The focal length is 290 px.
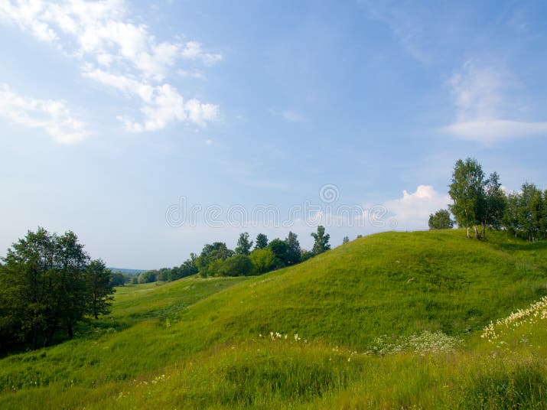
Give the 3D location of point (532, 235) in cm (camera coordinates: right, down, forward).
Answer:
(4518, 544, 4931)

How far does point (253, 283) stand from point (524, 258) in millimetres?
30530

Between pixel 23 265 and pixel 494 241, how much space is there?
194ft

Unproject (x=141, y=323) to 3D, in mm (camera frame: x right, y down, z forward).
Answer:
(-12130, 10903, 27079)

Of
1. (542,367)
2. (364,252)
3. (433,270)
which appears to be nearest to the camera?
(542,367)

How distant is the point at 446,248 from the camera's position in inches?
1318

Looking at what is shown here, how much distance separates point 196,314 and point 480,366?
2456 cm

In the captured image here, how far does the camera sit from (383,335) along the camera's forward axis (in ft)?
53.5

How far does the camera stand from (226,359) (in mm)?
9435

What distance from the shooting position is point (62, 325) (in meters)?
24.8

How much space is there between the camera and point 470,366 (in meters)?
6.01

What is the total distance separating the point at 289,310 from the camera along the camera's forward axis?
829 inches

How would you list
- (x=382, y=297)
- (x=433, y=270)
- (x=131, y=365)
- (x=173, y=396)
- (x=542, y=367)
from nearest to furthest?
(x=542, y=367), (x=173, y=396), (x=131, y=365), (x=382, y=297), (x=433, y=270)

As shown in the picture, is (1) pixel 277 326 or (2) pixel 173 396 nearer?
(2) pixel 173 396

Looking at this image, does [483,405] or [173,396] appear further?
[173,396]

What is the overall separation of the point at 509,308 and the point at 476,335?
6025 millimetres

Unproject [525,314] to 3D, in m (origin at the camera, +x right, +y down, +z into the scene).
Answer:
(11.81, 5.12, 13.25)

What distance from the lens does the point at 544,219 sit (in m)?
47.8

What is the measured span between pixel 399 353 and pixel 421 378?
17.0 ft

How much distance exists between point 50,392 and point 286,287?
17.8 m

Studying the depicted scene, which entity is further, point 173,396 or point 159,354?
point 159,354

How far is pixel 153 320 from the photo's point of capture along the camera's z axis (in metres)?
27.3

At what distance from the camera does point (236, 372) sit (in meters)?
8.28
